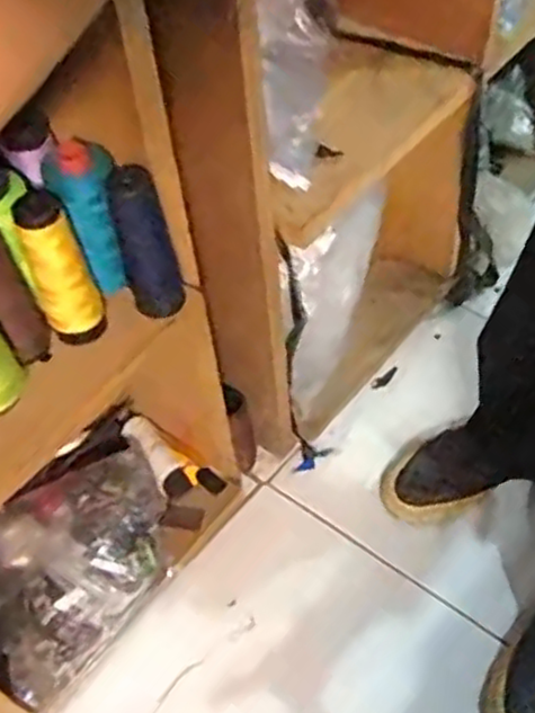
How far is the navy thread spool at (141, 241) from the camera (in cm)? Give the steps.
Endpoints: (122, 164), (166, 319)
Real span ≈ 11.9 cm
Span in pixels = sqrt((166 - 122)^2 + (319 - 164)^2) = 161 px
Focal length ≈ 760 px
Depth = focal length * real span / span in pixels = 760 * 11.9 / 161 = 56.2 cm
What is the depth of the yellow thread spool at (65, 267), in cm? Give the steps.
Endpoints: (23, 194), (89, 343)
Real span ≈ 11.7 cm
Span in pixels = sqrt((89 - 23)^2 + (343 - 194)^2) = 163 px
Depth = focal length * real span / span in pixels = 760 * 11.7 / 163 = 54.6 cm
